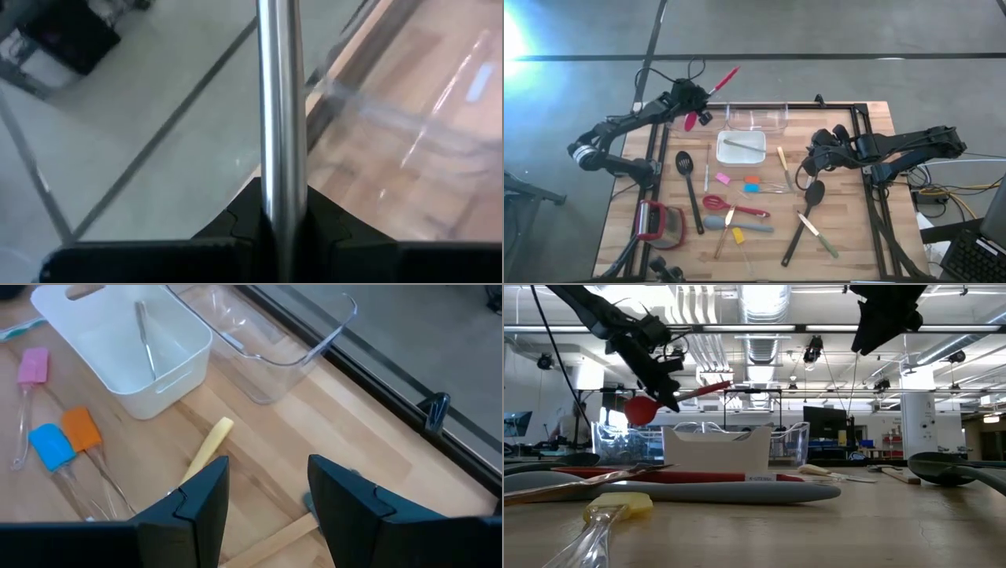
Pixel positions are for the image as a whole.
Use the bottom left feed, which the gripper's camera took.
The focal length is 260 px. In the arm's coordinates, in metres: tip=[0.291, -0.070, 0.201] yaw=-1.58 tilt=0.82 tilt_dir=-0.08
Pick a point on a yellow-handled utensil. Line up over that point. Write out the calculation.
Yellow-handled utensil: pixel (209, 445)
Going straight down, the gripper lands at: (245, 521)
Error right in the image ≈ -0.047 m
Error up in the image ≈ 0.088 m
Image right, in the arm's axes = (cos(yaw), sin(yaw)) = (cos(-1.58), sin(-1.58)) = (-0.009, -1.000)
Image up, in the arm's axes = (-sin(yaw), cos(yaw)) = (1.000, -0.009)
Move = error right · image right + error up · image up = -0.047 · (-0.009, -1.000) + 0.088 · (1.000, -0.009) = (0.088, 0.046) m
Target = tip + move = (0.291, -0.070) + (0.088, 0.046) = (0.379, -0.024) m
Length of the move = √(0.088² + 0.046²) = 0.099 m
Lined up to begin with (within 0.02 m)? 0.099 ≥ 0.02, so no
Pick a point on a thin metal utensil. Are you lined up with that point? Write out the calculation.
Thin metal utensil: pixel (145, 338)
Going straight down, the gripper lands at: (245, 521)
Error right in the image ≈ -0.158 m
Error up in the image ≈ 0.260 m
Image right, in the arm's axes = (cos(yaw), sin(yaw)) = (cos(-1.58), sin(-1.58)) = (-0.009, -1.000)
Image up, in the arm's axes = (-sin(yaw), cos(yaw)) = (1.000, -0.009)
Move = error right · image right + error up · image up = -0.158 · (-0.009, -1.000) + 0.260 · (1.000, -0.009) = (0.261, 0.156) m
Target = tip + move = (0.291, -0.070) + (0.261, 0.156) = (0.552, 0.086) m
Length of the move = √(0.261² + 0.156²) = 0.304 m
Lined up (within 0.02 m)? 0.304 ≥ 0.02, so no
